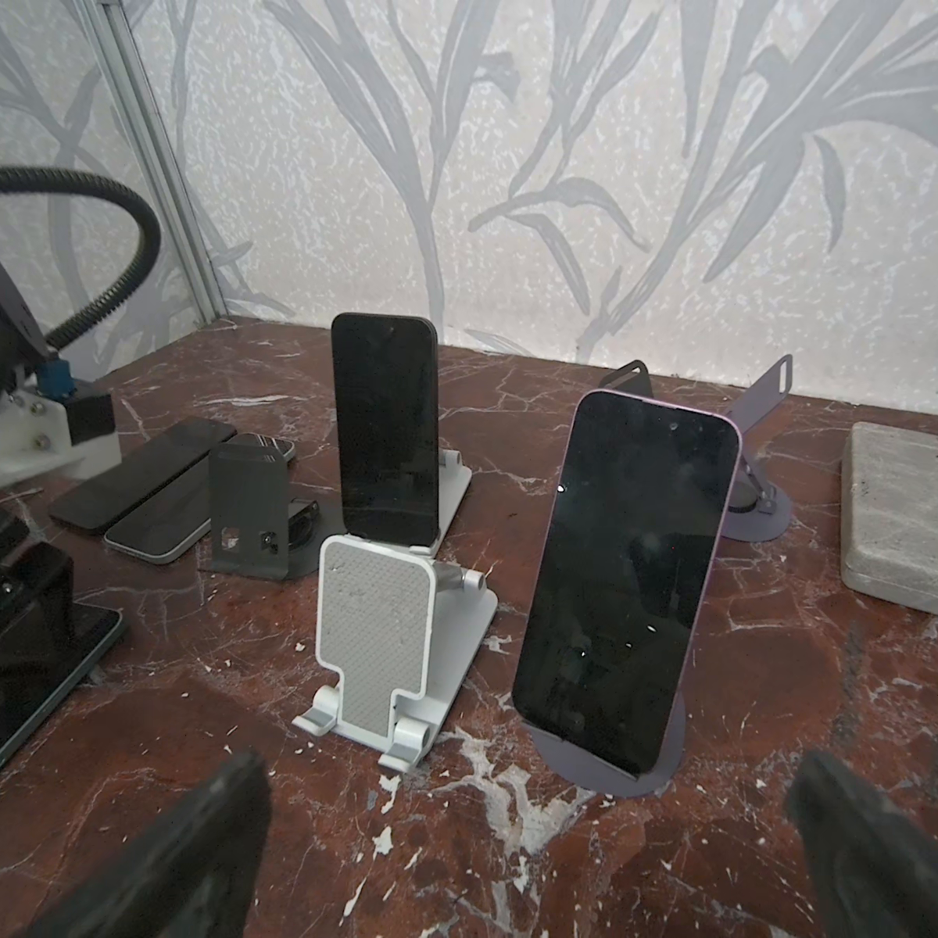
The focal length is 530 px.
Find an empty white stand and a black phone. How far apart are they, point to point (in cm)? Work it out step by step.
Empty white stand: pixel (373, 618), depth ≈ 25.9 cm
Black phone: pixel (384, 429), depth ≈ 35.3 cm
Gap across the image ≈ 9.6 cm
Depth gap = 35.3 - 25.9 = 9.4 cm
Total distance = sqrt(gap across the image^2 + depth gap^2) = sqrt(9.6^2 + 9.4^2) = 13.4 cm
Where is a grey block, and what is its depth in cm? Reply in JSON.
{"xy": [906, 520], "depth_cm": 34.8}
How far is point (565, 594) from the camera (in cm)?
23.4
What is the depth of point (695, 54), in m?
0.473
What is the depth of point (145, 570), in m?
0.385
